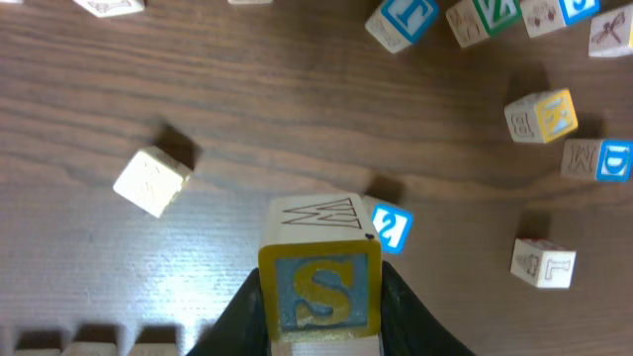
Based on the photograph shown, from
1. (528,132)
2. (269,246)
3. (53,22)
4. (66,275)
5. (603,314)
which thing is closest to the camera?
(269,246)

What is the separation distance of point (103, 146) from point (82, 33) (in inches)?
2.81

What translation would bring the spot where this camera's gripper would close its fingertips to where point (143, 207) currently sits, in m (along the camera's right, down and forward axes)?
(-0.101, -0.017, 0.097)

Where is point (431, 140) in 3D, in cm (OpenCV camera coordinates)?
(9.1, -2.8, 24.8)

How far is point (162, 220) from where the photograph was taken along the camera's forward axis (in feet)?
0.731

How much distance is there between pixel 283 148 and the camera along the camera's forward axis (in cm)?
23.0

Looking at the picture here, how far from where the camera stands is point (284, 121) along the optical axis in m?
0.227

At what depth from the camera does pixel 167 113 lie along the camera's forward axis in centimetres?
21.4

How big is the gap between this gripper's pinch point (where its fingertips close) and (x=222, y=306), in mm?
171

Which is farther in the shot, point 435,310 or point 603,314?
point 603,314

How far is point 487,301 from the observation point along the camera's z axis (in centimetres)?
27.8

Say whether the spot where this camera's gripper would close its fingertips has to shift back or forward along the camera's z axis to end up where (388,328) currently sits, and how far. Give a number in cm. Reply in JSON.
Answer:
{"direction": "back", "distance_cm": 1.8}

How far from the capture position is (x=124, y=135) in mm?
211

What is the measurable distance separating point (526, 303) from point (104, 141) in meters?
0.364

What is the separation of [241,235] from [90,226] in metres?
0.101

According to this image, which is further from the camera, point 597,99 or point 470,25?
point 597,99

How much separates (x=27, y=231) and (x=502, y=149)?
351 millimetres

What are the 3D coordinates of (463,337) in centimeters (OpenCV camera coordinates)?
(13.1, 14.1, 27.9)

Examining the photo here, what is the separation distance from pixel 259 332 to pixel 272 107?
0.557 feet

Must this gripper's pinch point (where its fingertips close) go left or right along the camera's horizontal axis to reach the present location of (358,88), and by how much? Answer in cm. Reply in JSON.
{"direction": "right", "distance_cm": 3.3}

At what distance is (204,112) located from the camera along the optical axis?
217 mm

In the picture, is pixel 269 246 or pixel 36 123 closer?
pixel 269 246

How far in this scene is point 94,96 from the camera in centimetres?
20.5

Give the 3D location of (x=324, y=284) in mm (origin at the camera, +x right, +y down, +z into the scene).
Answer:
(3, 27, 81)

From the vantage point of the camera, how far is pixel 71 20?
0.646 ft

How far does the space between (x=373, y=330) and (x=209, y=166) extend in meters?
0.171

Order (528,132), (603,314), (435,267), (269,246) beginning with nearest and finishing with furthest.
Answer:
(269,246)
(528,132)
(435,267)
(603,314)
